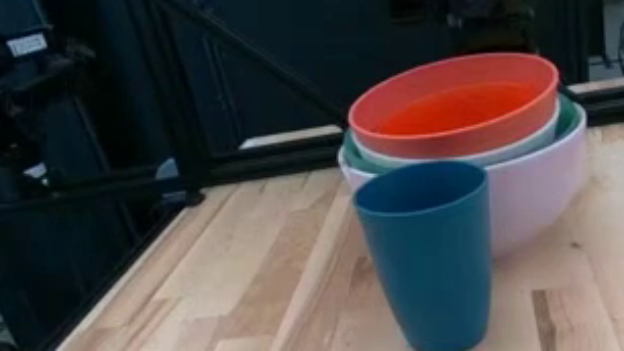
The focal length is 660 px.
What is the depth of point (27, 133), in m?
0.812
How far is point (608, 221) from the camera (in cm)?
51.9
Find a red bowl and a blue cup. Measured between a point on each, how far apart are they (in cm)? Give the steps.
Red bowl: at (468, 103), depth ~ 52.9 cm
Blue cup: at (423, 256), depth ~ 35.9 cm
Gap in the image plane ~ 13.4 cm
Depth gap = 52.9 - 35.9 = 17.0 cm
Straight-line distance = sqrt(gap in the image plane**2 + depth gap**2) = sqrt(13.4**2 + 17.0**2) = 21.6 cm
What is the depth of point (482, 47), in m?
0.556
